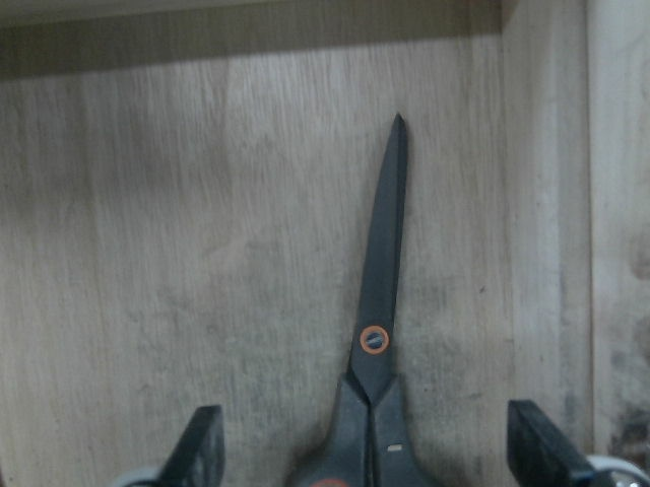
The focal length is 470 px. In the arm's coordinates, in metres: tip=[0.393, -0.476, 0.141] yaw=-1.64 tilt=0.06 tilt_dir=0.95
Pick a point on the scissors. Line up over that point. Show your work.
Scissors: at (367, 451)
Where the gripper would land: (361, 399)
Offset right in the picture ~ 0.001 m
Offset up in the picture ~ -0.020 m
Picture right, in the arm's axes = (cos(yaw), sin(yaw)) = (cos(-1.64), sin(-1.64)) = (-0.069, -0.998)
Picture up, in the arm's axes = (-sin(yaw), cos(yaw)) = (0.998, -0.069)
Move = offset right * picture right + offset up * picture up = 0.001 * (-0.069, -0.998) + (-0.020) * (0.998, -0.069) = (-0.020, 0.000) m
New position = tip + move = (0.393, -0.476) + (-0.020, 0.000) = (0.373, -0.476) m
Length of the move = sqrt((-0.020)**2 + 0.000**2) = 0.02000 m
Lined up already (within 0.02 m)? 0.02000 >= 0.02, so no
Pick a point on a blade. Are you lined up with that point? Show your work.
Blade: at (371, 355)
Where the gripper would land: (361, 399)
Offset right in the picture ~ 0.004 m
Offset up in the picture ~ 0.016 m
Picture right, in the arm's axes = (cos(yaw), sin(yaw)) = (cos(-1.64), sin(-1.64)) = (-0.069, -0.998)
Picture up, in the arm's axes = (-sin(yaw), cos(yaw)) = (0.998, -0.069)
Move = offset right * picture right + offset up * picture up = 0.004 * (-0.069, -0.998) + 0.016 * (0.998, -0.069) = (0.016, -0.005) m
New position = tip + move = (0.393, -0.476) + (0.016, -0.005) = (0.409, -0.481) m
Length of the move = sqrt(0.016**2 + (-0.005)**2) = 0.017 m
Lined up (within 0.02 m)? 0.017 < 0.02, so yes
